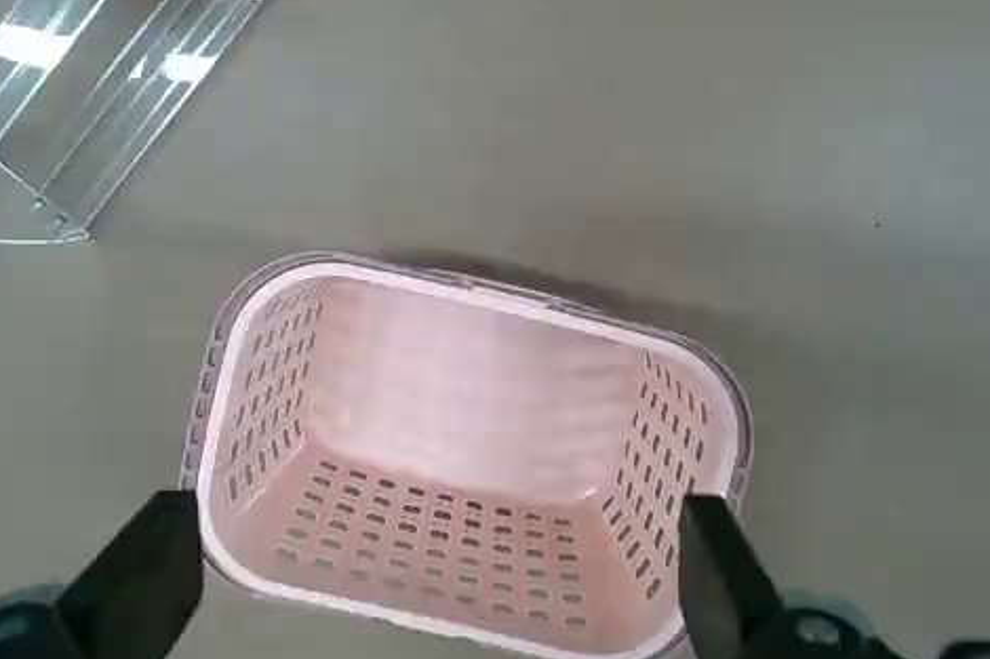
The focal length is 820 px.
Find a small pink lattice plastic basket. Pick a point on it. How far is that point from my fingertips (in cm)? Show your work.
Where the fingertips would meet: pixel (444, 506), depth ≈ 15.6 cm
Small pink lattice plastic basket: pixel (434, 451), depth ≈ 61.2 cm
Ahead = object depth - fingertip depth = 61.2 - 15.6 = 45.6 cm
Right of the fingertips ≈ -3.2 cm
Down from the fingertips ≈ 10.7 cm
Straight-line distance = sqrt(ahead^2 + right^2 + down^2) = sqrt(45.6^2 + (-3.2)^2 + 10.7^2) = 46.9 cm
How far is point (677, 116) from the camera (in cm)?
59.8
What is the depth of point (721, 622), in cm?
11.0
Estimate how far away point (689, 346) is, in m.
0.437
